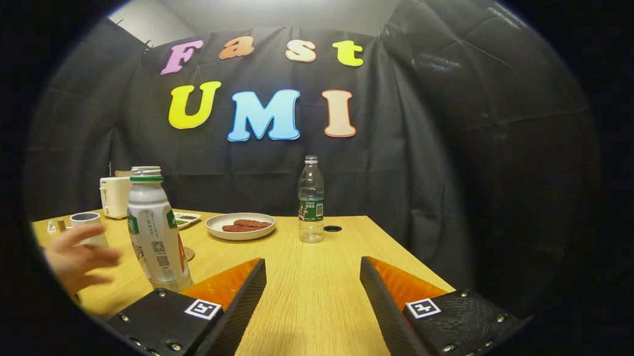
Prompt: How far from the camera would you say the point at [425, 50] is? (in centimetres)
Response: 69.9 cm

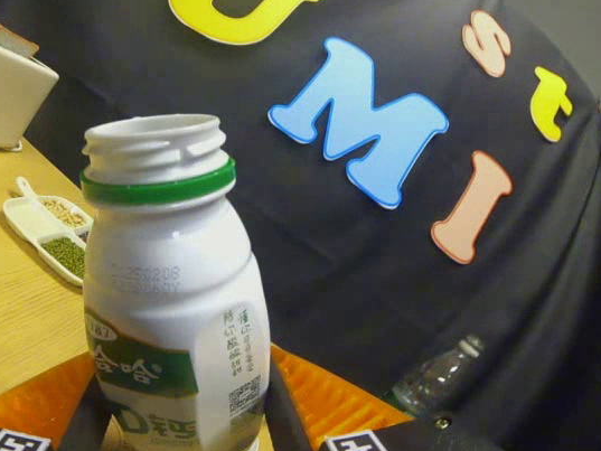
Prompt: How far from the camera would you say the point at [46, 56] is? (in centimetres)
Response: 72.5 cm

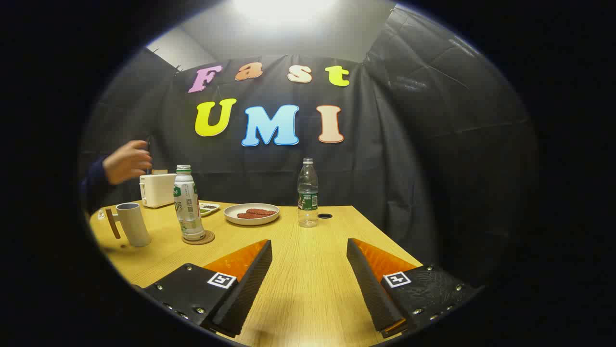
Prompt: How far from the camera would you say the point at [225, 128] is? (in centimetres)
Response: 92.1 cm

